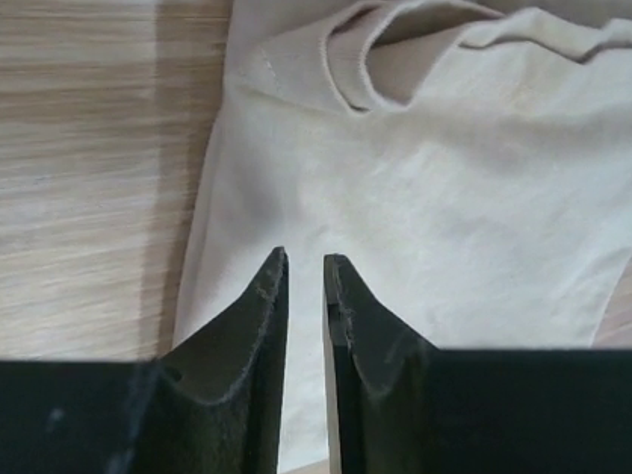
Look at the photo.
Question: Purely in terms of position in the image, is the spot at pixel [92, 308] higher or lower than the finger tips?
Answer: Lower.

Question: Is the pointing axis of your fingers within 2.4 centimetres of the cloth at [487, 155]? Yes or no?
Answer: No.

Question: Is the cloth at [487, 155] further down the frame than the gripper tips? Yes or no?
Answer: No.

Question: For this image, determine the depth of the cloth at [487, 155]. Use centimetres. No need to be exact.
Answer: ~19 centimetres.

